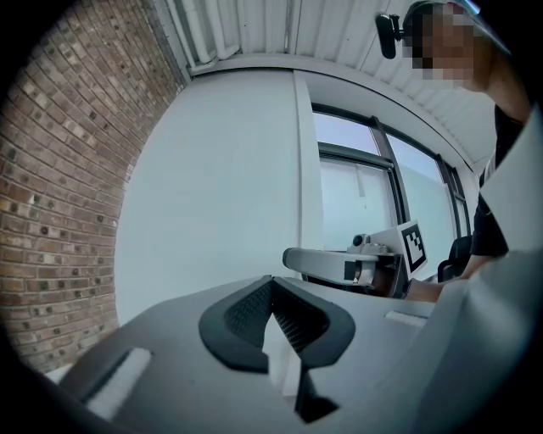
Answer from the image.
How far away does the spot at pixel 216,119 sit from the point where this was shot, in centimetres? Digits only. 65.0
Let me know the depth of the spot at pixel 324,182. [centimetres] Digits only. 90.7
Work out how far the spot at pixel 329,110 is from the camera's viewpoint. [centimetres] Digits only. 112.0
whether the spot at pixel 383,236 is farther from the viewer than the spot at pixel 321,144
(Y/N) N
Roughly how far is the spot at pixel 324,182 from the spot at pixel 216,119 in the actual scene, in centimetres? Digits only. 85.7
